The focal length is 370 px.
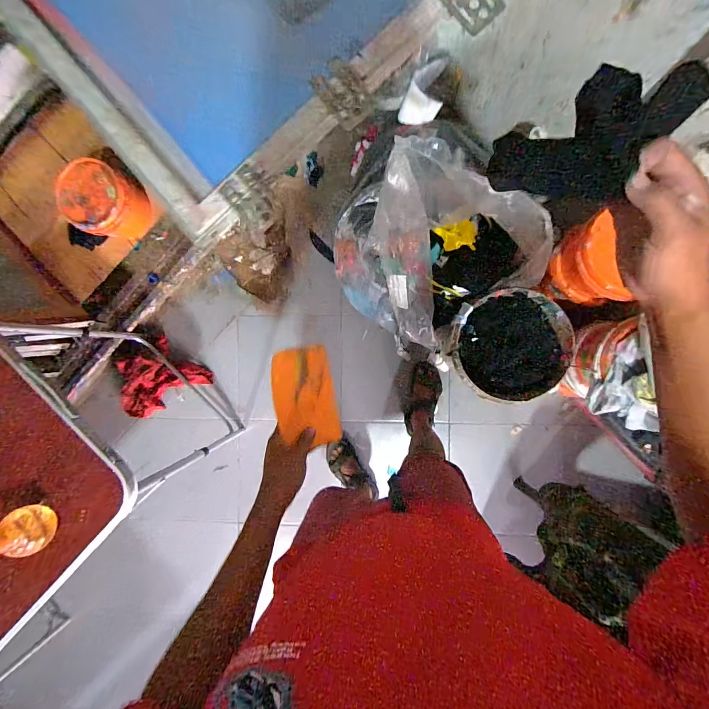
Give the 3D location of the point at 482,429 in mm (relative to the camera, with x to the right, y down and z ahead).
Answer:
(470, 273, 1364)

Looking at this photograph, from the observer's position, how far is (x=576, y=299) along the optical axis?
1.001m

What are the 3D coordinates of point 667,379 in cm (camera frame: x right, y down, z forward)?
(27.6, 2.2, 32.8)

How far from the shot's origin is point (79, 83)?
487 millimetres

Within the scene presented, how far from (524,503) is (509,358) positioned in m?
0.666

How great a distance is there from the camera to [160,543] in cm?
154.9

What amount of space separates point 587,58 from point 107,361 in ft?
5.502

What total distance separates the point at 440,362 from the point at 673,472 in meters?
0.986

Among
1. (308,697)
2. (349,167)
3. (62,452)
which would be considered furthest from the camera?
(349,167)

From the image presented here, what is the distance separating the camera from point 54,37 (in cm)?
48.6

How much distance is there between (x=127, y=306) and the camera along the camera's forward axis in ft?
4.352

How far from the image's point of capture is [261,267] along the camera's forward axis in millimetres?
1408

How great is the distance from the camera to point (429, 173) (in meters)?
0.910

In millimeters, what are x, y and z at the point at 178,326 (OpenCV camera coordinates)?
(-665, -106, 1400)

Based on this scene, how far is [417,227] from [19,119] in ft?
4.837

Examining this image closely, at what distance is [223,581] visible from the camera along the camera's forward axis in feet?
1.443

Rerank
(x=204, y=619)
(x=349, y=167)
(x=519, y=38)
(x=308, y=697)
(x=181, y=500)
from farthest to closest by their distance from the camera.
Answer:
(x=181, y=500) > (x=349, y=167) > (x=519, y=38) > (x=308, y=697) > (x=204, y=619)

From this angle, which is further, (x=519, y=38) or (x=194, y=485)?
(x=194, y=485)

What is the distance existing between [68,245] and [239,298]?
56.1cm

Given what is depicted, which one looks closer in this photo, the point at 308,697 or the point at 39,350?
the point at 308,697

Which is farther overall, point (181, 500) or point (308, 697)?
point (181, 500)

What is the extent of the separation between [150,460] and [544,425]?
1.507 metres

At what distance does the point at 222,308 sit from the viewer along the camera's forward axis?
1.422 metres
